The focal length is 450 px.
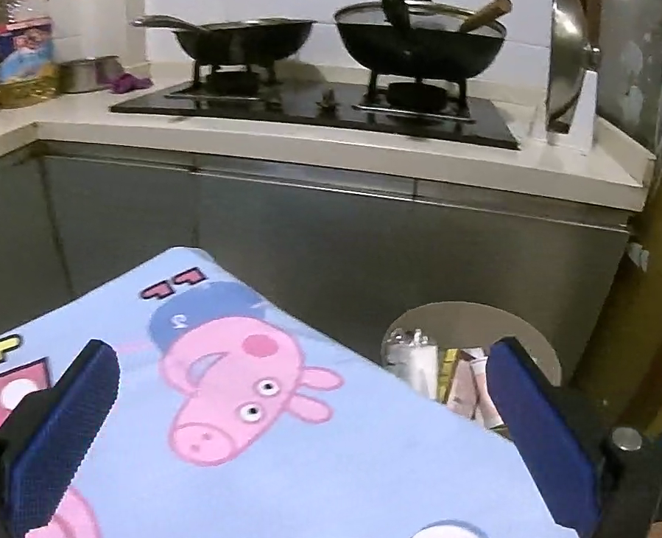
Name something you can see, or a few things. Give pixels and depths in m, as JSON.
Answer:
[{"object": "light blue cartoon-pig cloth", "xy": [344, 480], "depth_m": 0.332}, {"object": "steel lid", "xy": [568, 52], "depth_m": 0.592}, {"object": "grey cabinets", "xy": [307, 244], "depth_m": 0.762}, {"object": "hob", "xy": [322, 105], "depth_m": 0.759}]

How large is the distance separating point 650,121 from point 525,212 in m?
0.289

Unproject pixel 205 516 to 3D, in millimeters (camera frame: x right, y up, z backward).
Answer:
(-88, -187, -292)

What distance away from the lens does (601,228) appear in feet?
2.056

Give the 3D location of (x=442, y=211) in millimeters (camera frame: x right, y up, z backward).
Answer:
(173, 86, -678)

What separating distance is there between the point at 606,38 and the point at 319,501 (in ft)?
3.253

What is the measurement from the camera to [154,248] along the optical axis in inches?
33.52

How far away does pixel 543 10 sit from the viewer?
2.992 feet

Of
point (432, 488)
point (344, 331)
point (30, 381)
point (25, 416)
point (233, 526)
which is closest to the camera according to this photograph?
point (25, 416)

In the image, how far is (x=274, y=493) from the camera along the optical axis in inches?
12.47

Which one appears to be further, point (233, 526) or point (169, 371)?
point (169, 371)

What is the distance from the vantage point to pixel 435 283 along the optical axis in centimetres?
74.5

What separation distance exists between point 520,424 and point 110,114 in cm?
91.4

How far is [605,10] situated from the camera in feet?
2.402

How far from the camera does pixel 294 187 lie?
0.715m

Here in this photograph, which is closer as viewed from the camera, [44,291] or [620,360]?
[620,360]

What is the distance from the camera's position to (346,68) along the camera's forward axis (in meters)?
1.108

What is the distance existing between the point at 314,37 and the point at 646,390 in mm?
1094
